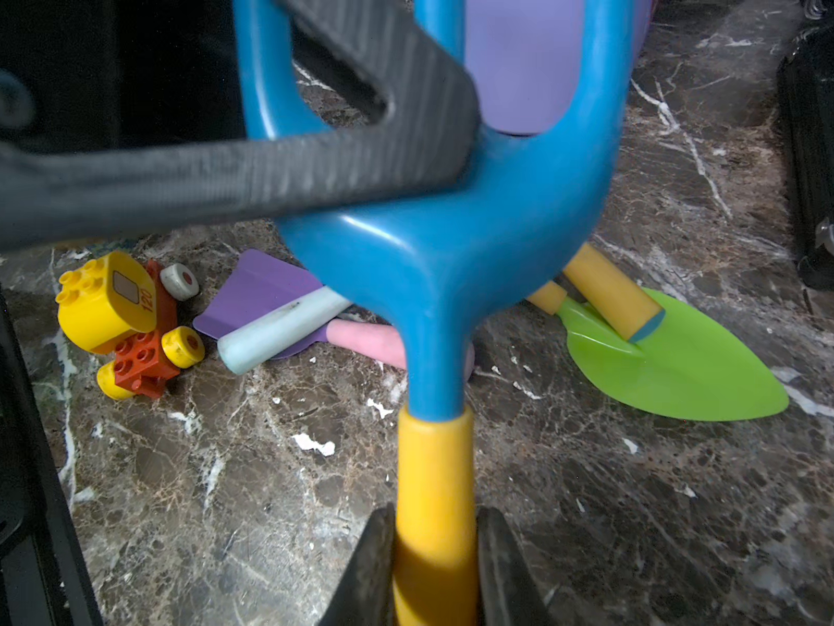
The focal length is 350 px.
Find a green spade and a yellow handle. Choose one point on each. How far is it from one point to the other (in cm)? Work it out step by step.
Green spade: pixel (688, 372), depth: about 18.8 cm
Yellow handle: pixel (434, 570), depth: about 6.6 cm
Offset in the image plane: about 13.9 cm
Depth offset = 18.8 - 6.6 = 12.2 cm
Total distance = sqrt(offset in the image plane^2 + depth offset^2) = sqrt(13.9^2 + 12.2^2) = 18.5 cm
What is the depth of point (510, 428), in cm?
20.2
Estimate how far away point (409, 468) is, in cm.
6.6
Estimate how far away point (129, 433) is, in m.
0.25
